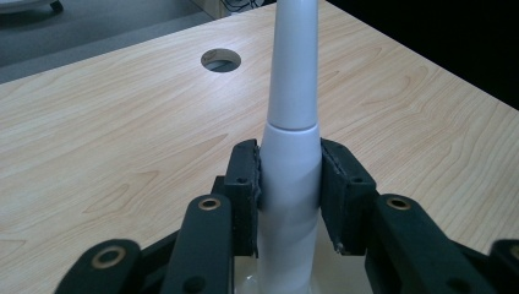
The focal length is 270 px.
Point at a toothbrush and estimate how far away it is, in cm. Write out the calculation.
Position in the image: (290, 143)
Edges: (261, 146), (320, 147)
Size in pixels = sqrt((320 - 261)^2 + (147 - 146)^2) = 59 px
True size ≈ 2.1 cm
Distance = focal length * true size / size in pixels = 270 * 2.1 / 59 = 9.6 cm
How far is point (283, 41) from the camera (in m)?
0.08
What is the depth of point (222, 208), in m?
0.07
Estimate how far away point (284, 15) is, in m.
0.08
